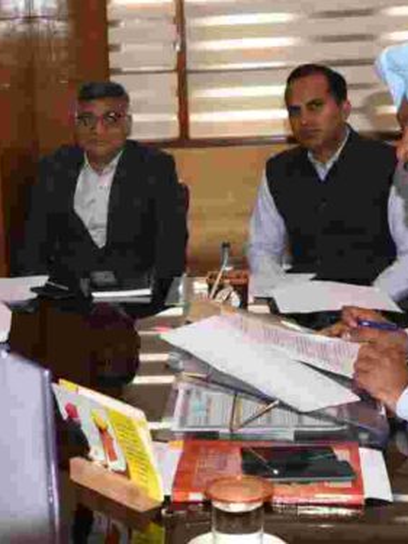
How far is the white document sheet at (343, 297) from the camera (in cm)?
270.1
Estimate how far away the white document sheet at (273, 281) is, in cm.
298.4
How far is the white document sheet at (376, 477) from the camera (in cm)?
155.3
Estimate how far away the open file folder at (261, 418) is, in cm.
178.4
